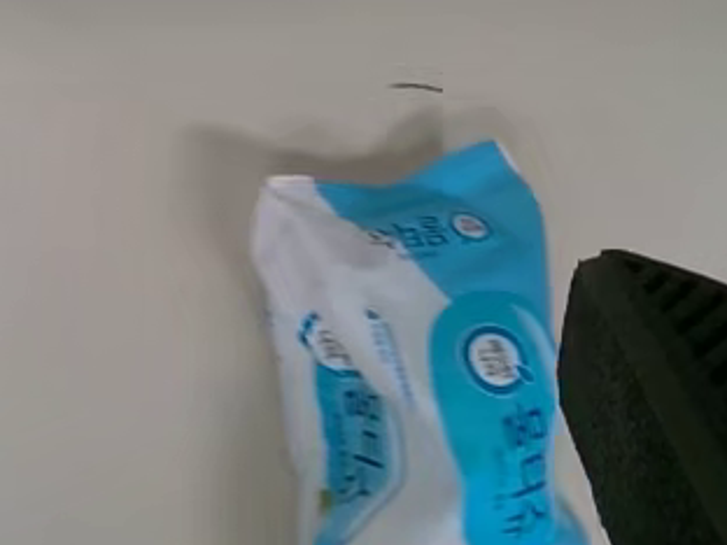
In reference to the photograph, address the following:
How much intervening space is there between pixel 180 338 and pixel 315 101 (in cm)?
8.2

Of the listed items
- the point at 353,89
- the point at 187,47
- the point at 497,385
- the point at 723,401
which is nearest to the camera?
the point at 723,401

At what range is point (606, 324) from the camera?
104mm

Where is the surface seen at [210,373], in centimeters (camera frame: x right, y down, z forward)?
(-4.5, 2.9, 26.5)

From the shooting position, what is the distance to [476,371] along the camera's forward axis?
0.762ft

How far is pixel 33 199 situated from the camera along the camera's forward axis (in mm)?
238

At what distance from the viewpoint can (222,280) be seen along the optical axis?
26.4cm

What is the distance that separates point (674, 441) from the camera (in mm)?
86

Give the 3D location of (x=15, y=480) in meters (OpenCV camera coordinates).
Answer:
(-0.093, 0.056, 0.241)

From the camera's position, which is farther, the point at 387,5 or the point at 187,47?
the point at 387,5

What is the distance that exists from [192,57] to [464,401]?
0.400 ft

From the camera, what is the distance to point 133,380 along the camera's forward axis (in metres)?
0.254

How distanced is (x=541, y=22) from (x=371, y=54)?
0.219 ft

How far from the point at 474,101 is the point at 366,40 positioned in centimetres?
4.3

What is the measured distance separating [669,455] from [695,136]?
281 mm

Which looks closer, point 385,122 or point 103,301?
point 103,301

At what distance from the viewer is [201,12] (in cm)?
25.5

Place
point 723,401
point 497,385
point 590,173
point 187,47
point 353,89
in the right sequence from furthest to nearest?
1. point 590,173
2. point 353,89
3. point 187,47
4. point 497,385
5. point 723,401

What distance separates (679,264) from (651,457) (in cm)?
26.8

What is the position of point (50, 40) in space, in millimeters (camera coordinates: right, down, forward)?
(-85, -63, 237)

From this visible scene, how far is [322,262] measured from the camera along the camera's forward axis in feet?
0.772

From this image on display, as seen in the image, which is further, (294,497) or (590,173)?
(590,173)

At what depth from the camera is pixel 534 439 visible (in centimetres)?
23.5
